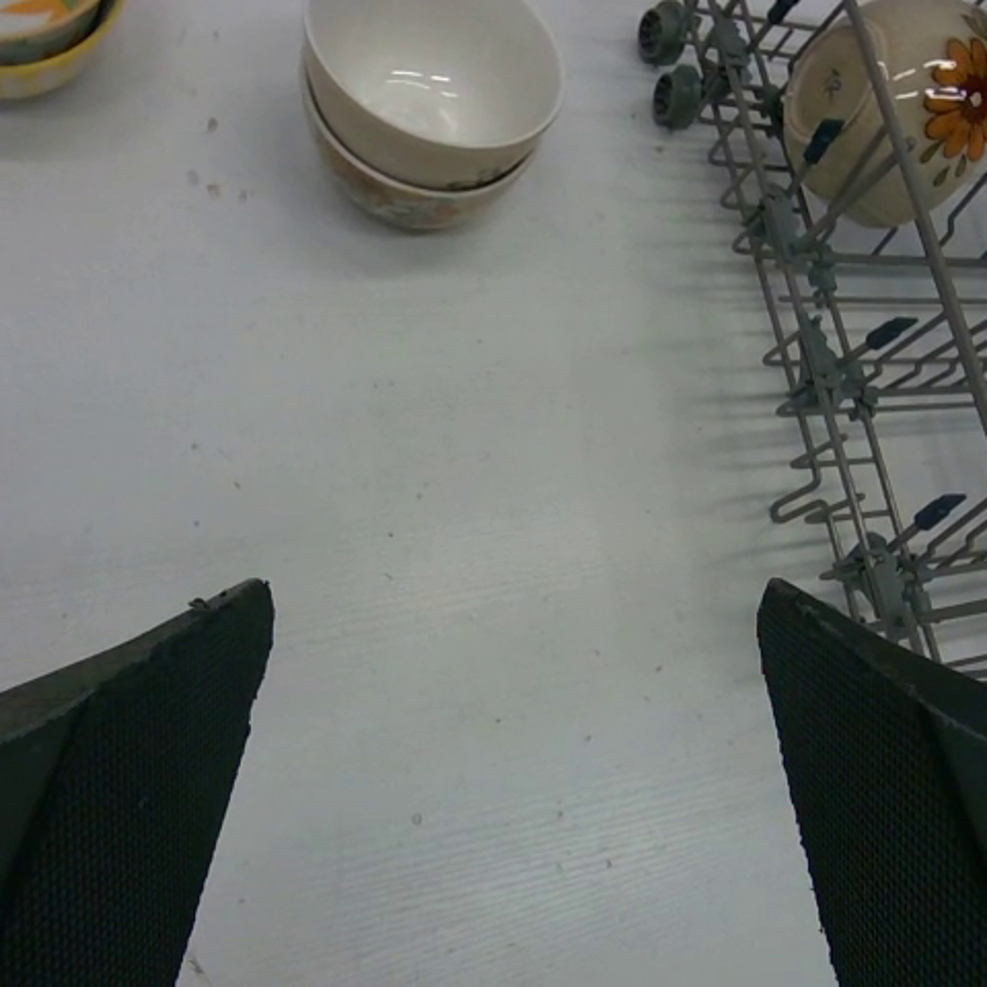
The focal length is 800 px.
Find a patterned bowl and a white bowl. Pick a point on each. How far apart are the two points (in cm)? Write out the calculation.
Patterned bowl: pixel (23, 35), depth ≈ 32.5 cm
White bowl: pixel (443, 91), depth ≈ 40.2 cm
Difference in the image plane ≈ 16.3 cm
Depth difference = 40.2 - 32.5 = 7.7 cm
Straight-line distance = sqrt(difference in the image plane^2 + depth difference^2) = sqrt(16.3^2 + 7.7^2) = 18.0 cm
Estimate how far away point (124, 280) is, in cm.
36.6
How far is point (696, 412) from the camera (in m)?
0.45
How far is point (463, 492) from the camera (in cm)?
39.2
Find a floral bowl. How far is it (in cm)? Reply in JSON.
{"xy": [940, 50], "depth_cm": 38.5}
